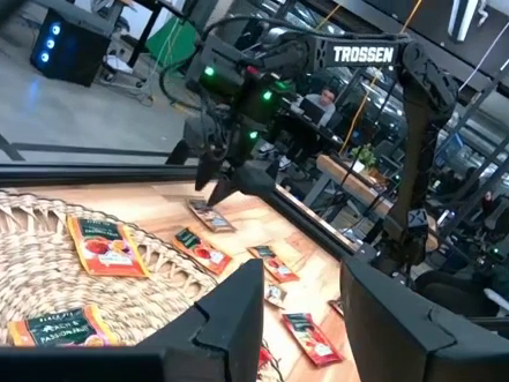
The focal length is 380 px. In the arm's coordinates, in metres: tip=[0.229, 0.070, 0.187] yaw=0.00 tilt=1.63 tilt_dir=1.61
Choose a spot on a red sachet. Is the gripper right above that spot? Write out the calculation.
Red sachet: pixel (321, 352)
Where the gripper would land: below the image
Offset right in the image ≈ 0.171 m
Offset up in the image ≈ 0.277 m
Image right, in the arm's axes = (cos(yaw), sin(yaw)) = (cos(0.00), sin(0.00)) = (1.000, 0.000)
Image up, in the arm's axes = (-sin(yaw), cos(yaw)) = (0.000, 1.000)
Move = offset right × image right + offset up × image up = 0.171 × (1.000, 0.000) + 0.277 × (0.000, 1.000) = (0.171, 0.277) m
Target = tip + move = (0.229, 0.070) + (0.171, 0.277) = (0.400, 0.347) m
Length of the move = √(0.171² + 0.277²) = 0.326 m
Lined up (within 0.02 m)? 0.326 ≥ 0.02, so no
